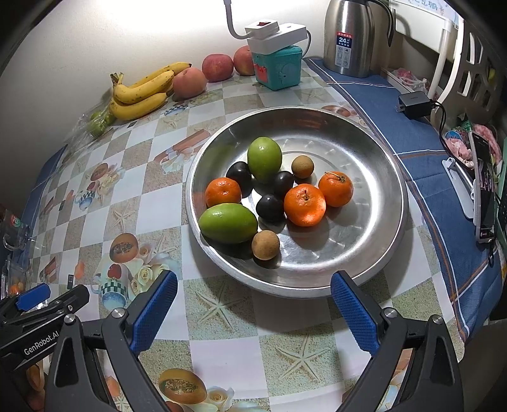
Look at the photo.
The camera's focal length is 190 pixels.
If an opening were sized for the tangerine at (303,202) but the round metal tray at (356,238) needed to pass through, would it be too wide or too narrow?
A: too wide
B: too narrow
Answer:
B
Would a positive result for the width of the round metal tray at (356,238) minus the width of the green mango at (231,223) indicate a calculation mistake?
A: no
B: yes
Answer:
A
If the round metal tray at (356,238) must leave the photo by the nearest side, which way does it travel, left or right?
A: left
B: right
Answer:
B
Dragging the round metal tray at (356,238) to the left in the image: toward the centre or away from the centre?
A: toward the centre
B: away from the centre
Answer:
A
